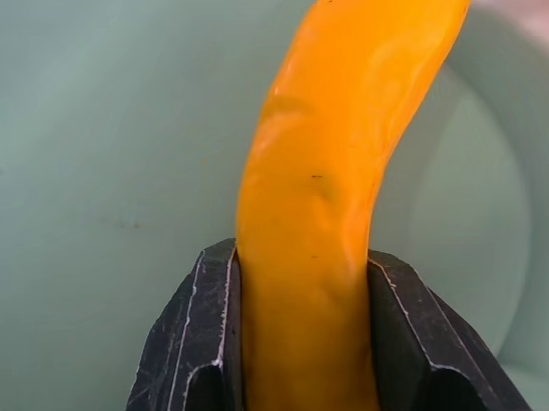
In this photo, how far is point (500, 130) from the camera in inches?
4.66

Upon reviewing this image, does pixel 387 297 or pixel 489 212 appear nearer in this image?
pixel 387 297

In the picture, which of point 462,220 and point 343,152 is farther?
point 462,220

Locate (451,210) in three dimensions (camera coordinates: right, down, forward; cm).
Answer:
(5.0, 0.1, 11.2)

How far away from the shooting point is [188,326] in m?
0.062

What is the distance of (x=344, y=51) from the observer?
8.1 centimetres

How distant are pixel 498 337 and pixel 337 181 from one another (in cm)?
6.5

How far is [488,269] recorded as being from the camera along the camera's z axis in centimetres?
10.7

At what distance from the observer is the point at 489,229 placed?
11.0 centimetres

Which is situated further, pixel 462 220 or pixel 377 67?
pixel 462 220

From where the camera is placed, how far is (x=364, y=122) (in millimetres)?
81

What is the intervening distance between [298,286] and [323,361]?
1.5cm

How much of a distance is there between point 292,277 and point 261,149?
0.026 meters

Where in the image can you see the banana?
[334,172]

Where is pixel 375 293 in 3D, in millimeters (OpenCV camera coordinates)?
(20, 17, 77)

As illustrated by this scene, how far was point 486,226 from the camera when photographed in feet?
0.363

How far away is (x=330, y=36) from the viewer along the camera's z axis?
0.271ft
